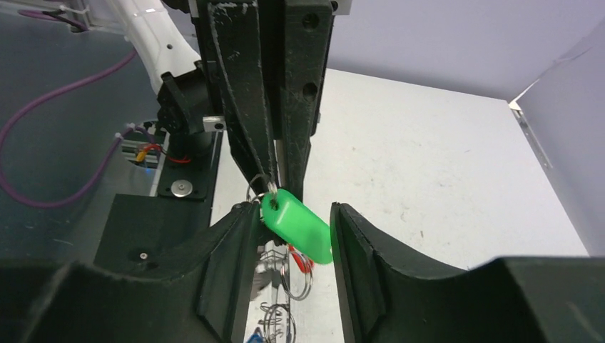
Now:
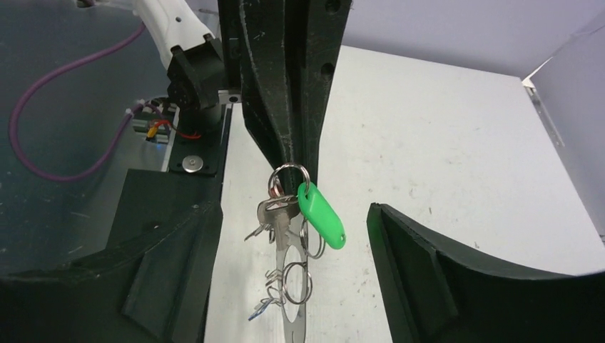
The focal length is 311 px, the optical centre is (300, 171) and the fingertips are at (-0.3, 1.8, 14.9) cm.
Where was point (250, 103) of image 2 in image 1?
[233, 129]
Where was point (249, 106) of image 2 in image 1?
[232, 133]
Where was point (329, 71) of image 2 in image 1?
[312, 91]
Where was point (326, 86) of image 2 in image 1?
[309, 108]
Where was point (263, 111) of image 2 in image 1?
[242, 135]
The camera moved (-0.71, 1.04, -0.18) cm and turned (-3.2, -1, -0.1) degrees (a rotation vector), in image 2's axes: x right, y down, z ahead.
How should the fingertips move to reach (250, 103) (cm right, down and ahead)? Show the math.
In image 1: (233, 129)
Lens distortion: small
With the camera's turn undone = (233, 129) rotated by (3.2, 1, 0.1) degrees = (238, 111)
Parallax in x = 238 - 250 = -12 px
Pixels from centre = 238 - 300 = -62 px
Depth = (focal length * move right - pixels from centre * move ahead) / parallax = (311 * (-0.71) - (-62) * (-0.18)) / (-12) = (-220.81 - 11.16) / (-12) = -231.97 / (-12) = 19.3 cm
Right of the camera = (x - centre x) * depth / focal length = (250 - 300) * 19.3 / 311 = -3.1 cm
Down from the camera = (y - centre y) * depth / focal length = (103 - 171) * 19.3 / 311 = -4.2 cm
Offset = (right, down, depth) - fingertips = (-3.1, -4.2, 19.3) - (-0.3, 1.8, 14.9) = (-2.8, -6.0, 4.4) cm
Between the fingers? no
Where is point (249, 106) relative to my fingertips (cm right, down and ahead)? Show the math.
In image 1: (232, 133)
Lens distortion: small
With the camera's turn undone = (232, 133) rotated by (3.2, 1, 0.1) degrees = (237, 115)
Parallax in x = 237 - 249 = -12 px
Pixels from centre = 237 - 300 = -63 px
Depth = (focal length * move right - pixels from centre * move ahead) / parallax = (311 * (-0.71) - (-63) * (-0.18)) / (-12) = (-220.81 - 11.34) / (-12) = -232.15 / (-12) = 19.3 cm
Right of the camera = (x - centre x) * depth / focal length = (249 - 300) * 19.3 / 311 = -3.2 cm
Down from the camera = (y - centre y) * depth / focal length = (106 - 171) * 19.3 / 311 = -4.0 cm
Offset = (right, down, depth) - fingertips = (-3.2, -4.0, 19.3) - (-0.3, 1.8, 14.9) = (-2.9, -5.8, 4.4) cm
Between the fingers? no
